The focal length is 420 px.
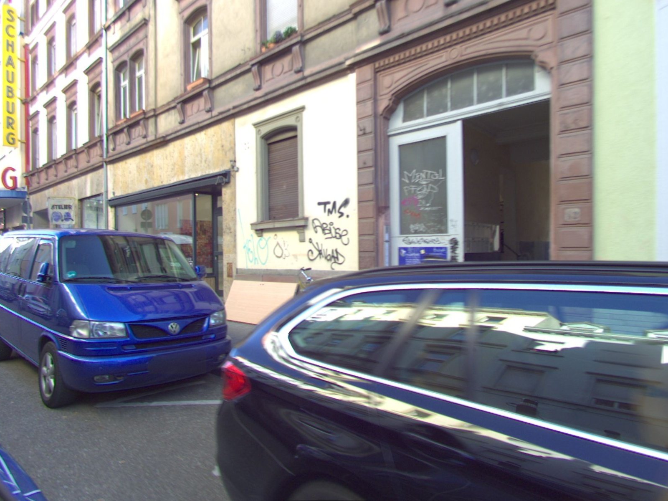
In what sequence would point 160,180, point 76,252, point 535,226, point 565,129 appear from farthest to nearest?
1. point 535,226
2. point 160,180
3. point 76,252
4. point 565,129

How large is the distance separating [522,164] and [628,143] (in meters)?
8.18

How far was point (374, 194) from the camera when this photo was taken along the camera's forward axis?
256 inches

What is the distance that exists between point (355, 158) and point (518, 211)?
22.6ft

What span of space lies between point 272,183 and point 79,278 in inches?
179

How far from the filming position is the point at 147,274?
494 centimetres

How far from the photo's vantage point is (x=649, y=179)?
171 inches

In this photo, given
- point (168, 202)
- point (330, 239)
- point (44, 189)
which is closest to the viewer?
point (330, 239)

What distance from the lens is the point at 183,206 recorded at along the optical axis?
1513 centimetres

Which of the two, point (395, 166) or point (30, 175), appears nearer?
point (395, 166)

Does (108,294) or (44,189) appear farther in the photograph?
(44,189)

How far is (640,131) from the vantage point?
4.41m

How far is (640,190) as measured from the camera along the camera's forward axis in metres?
4.40

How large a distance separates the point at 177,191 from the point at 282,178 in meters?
3.65

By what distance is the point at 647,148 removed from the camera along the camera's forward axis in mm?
4342

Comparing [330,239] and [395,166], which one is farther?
[330,239]

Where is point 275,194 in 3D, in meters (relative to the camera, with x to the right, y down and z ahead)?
(-1.17, -1.10, 8.36)

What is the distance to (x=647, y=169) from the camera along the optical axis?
14.2 feet

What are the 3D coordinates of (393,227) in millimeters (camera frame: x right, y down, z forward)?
(946, -355, 6585)

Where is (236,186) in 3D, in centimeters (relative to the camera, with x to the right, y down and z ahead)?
(-211, -134, 894)

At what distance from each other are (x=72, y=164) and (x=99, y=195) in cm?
291

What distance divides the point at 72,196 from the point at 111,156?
156 inches

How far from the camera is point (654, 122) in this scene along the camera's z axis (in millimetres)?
4376
